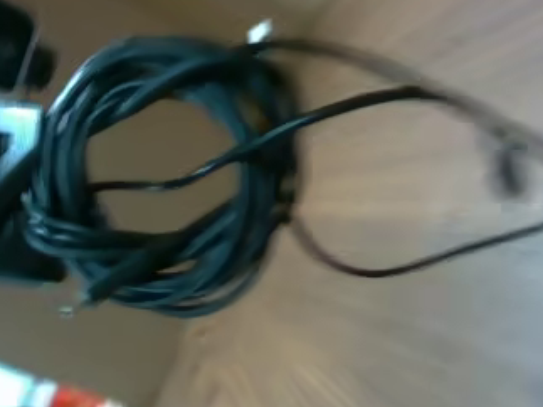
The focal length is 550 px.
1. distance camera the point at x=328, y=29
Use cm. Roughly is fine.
That's 83 cm.
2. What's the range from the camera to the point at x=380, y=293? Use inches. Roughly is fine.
About 15 in.
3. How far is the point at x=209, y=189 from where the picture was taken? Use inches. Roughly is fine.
Close to 38 in.
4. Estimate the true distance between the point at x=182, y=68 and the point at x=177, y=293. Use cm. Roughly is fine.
About 7 cm.
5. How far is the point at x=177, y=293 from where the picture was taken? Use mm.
It's about 169 mm away.
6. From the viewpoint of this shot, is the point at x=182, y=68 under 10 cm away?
No.
